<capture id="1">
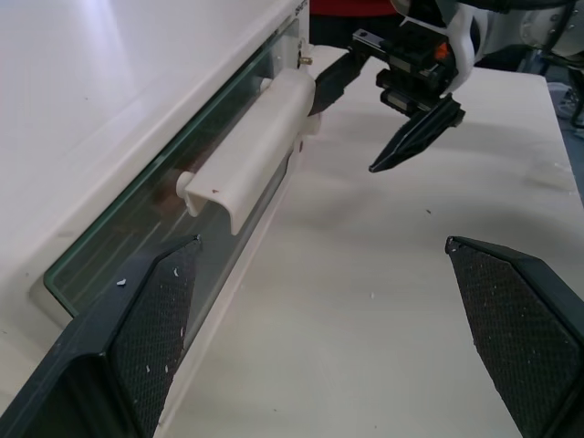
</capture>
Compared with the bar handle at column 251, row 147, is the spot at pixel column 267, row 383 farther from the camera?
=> Yes
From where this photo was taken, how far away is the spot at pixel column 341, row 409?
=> Approx. 241 mm
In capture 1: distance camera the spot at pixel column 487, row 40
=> Approx. 265 mm
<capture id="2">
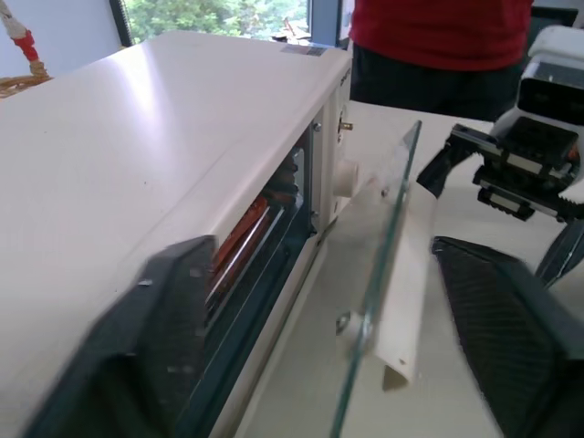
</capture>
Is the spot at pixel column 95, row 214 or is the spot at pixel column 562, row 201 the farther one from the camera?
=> The spot at pixel column 562, row 201
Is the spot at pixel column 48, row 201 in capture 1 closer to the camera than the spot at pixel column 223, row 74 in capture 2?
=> Yes
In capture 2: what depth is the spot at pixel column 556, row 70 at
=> Approx. 181 mm
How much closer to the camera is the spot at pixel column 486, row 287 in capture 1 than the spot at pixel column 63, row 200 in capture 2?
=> 72 mm
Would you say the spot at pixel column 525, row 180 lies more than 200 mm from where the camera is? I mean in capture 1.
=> Yes
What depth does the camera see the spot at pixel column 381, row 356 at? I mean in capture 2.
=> Approx. 144 mm
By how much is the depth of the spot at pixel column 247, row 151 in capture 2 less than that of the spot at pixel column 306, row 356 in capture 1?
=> 82 mm
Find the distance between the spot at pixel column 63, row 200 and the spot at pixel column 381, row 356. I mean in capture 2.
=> Approx. 149 mm
